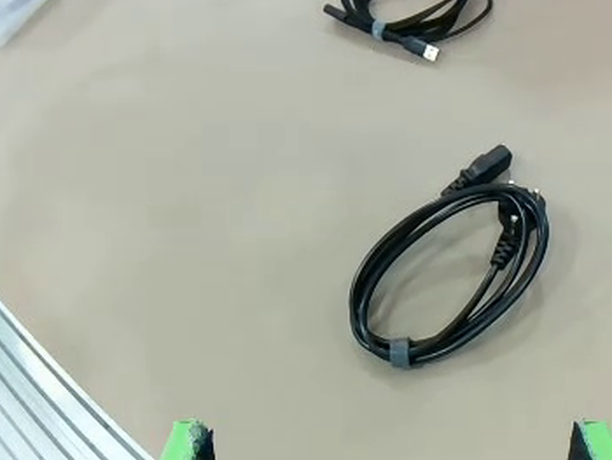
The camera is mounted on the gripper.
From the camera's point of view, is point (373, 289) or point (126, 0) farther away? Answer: point (126, 0)
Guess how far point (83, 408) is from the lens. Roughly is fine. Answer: 70 centimeters
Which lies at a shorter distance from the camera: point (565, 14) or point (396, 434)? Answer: point (396, 434)
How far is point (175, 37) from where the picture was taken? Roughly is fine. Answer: 71 centimeters
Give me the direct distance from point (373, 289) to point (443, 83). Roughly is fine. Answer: 21 centimeters
